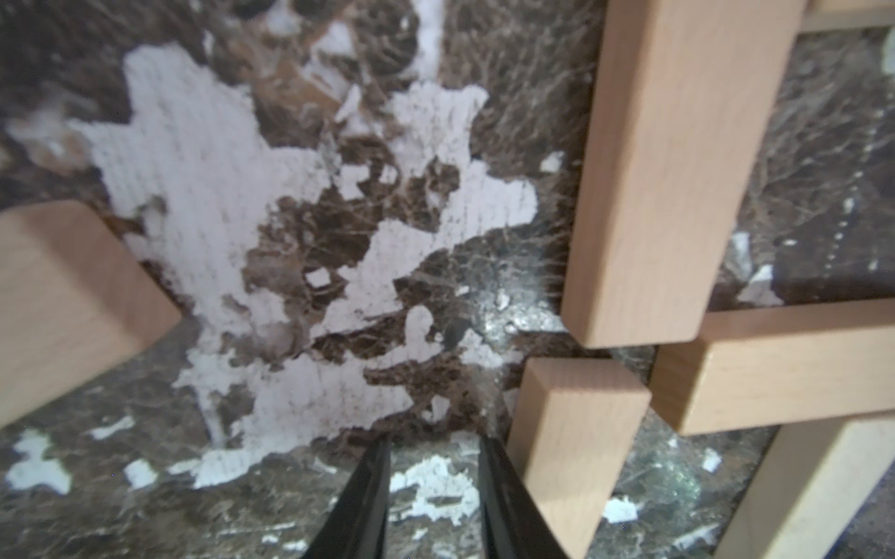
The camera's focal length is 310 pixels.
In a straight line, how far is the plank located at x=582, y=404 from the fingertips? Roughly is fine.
4 centimeters.
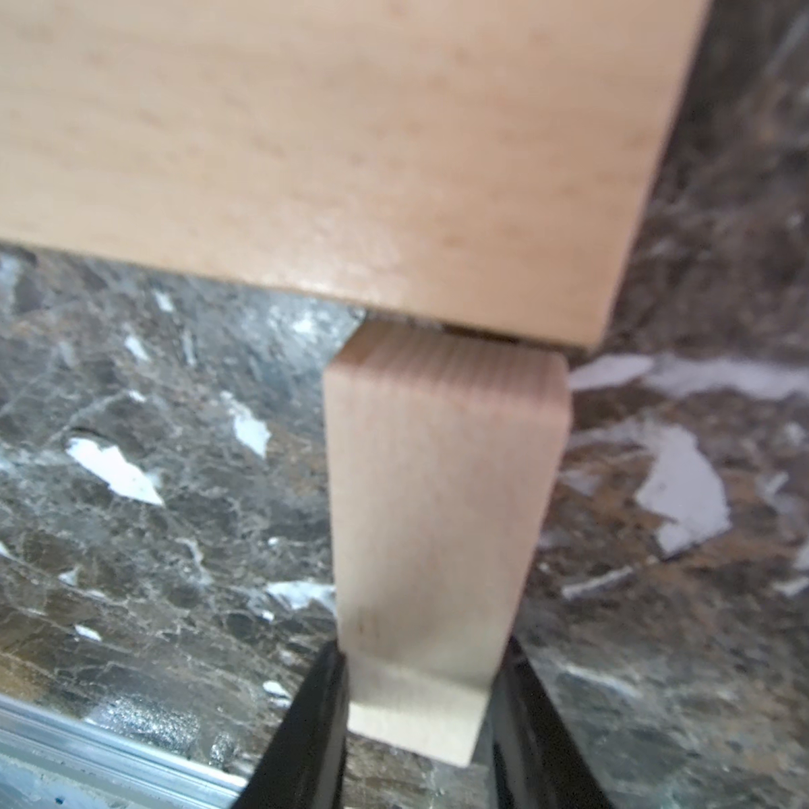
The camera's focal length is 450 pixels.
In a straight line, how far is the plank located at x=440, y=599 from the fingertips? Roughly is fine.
3 centimeters.
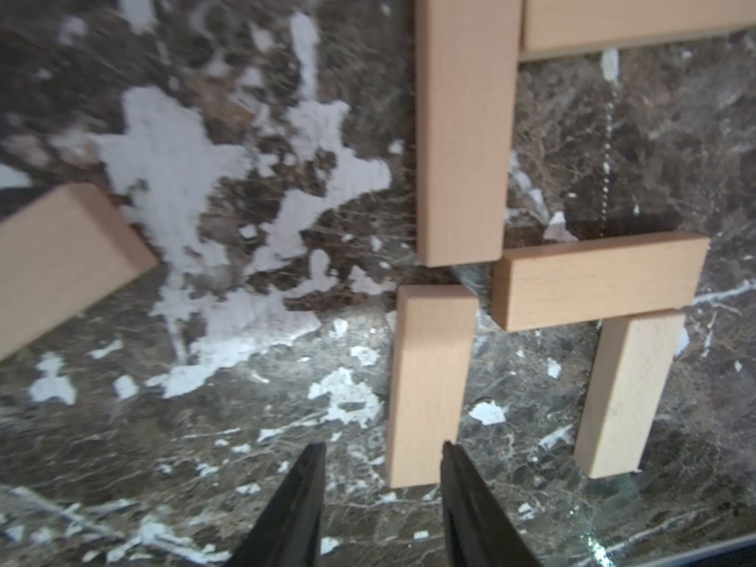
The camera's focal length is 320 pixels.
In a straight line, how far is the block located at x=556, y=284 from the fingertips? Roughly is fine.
9 centimeters.
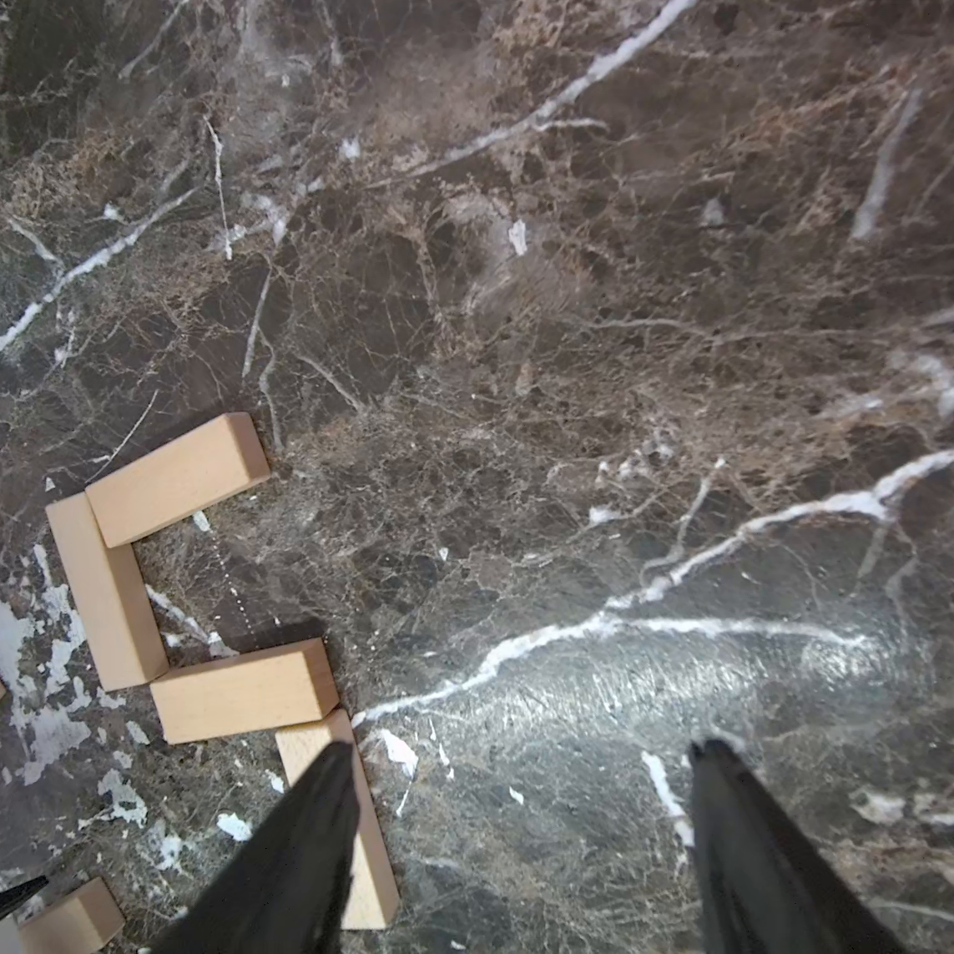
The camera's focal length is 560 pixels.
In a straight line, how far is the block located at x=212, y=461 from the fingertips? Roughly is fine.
20 centimeters.
